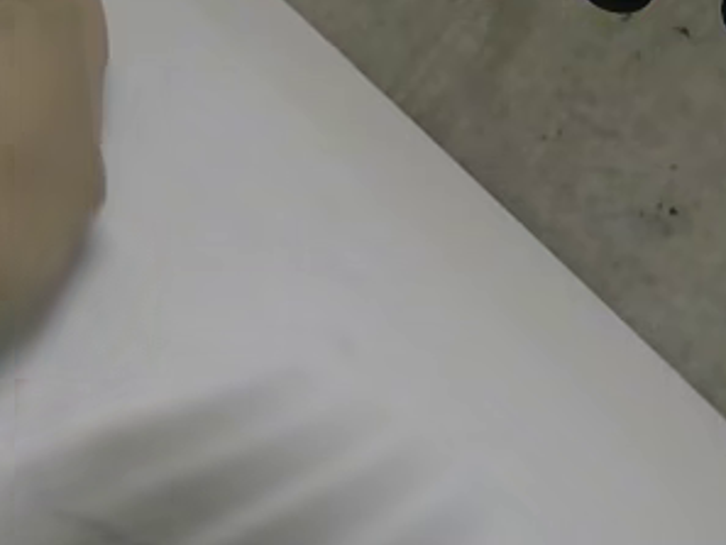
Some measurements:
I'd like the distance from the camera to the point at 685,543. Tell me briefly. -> It's roughly 45.0 centimeters from the lens.
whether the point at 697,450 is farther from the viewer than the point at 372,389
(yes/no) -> Yes.
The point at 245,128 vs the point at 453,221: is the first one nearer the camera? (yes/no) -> Yes.
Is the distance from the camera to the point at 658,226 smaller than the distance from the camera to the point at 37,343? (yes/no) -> No.
